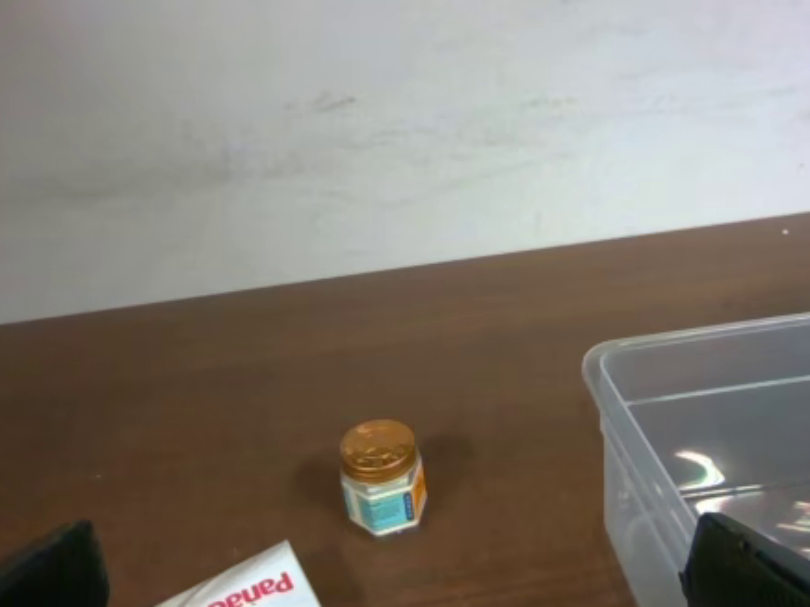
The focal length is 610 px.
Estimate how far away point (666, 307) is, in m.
0.495
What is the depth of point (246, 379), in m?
0.489
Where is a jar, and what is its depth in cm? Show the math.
Location: (385, 492)
Edges: (371, 422), (393, 532)
Size in pixels = sqrt((393 - 371)**2 + (532 - 422)**2) = 112 px
Actual size ~ 5.8 cm
Distance = focal length * actual size / size in pixels = 610 * 5.8 / 112 = 31.6 cm
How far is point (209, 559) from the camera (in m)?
0.326
